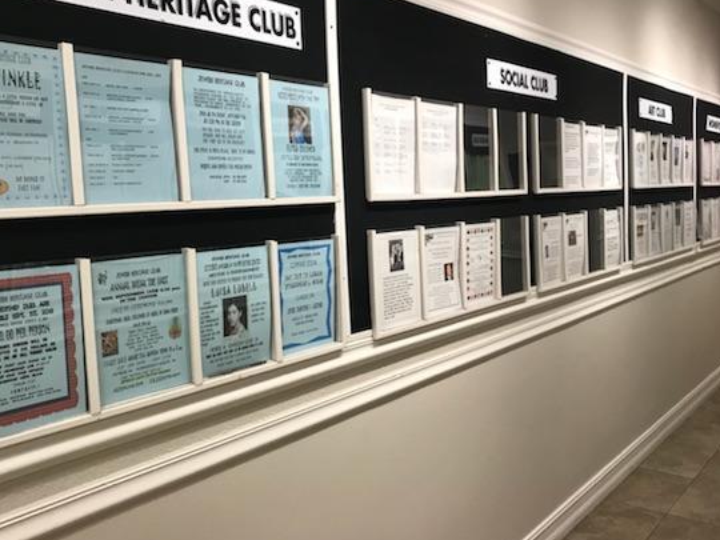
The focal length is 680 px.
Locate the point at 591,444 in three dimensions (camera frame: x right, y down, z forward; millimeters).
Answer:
(1183, 893, 3483)

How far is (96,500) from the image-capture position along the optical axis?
1.38 meters

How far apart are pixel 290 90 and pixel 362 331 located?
0.74 meters

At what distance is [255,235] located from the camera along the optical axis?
67.5 inches

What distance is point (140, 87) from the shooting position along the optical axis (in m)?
1.43

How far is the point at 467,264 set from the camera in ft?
8.17

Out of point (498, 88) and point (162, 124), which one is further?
point (498, 88)

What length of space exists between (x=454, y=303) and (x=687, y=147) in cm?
315

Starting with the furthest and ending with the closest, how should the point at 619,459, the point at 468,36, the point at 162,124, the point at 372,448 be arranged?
the point at 619,459 > the point at 468,36 > the point at 372,448 > the point at 162,124

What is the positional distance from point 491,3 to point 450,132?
0.65m

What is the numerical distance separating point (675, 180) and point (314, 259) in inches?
137

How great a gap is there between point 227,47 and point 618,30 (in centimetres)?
280

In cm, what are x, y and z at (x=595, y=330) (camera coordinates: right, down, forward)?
(122, 31, 351)

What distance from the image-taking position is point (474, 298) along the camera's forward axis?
2530mm

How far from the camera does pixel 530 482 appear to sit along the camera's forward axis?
2.96 m

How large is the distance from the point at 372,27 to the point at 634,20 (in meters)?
2.47

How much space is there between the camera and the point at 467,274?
8.17 ft

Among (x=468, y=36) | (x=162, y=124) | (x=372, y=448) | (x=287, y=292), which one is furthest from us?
(x=468, y=36)

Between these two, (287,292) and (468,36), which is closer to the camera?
(287,292)

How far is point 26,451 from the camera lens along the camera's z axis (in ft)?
4.21

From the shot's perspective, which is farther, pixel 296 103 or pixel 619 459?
pixel 619 459

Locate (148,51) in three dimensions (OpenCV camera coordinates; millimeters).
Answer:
(-459, -475, 1455)

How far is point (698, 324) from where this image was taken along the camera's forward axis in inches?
199
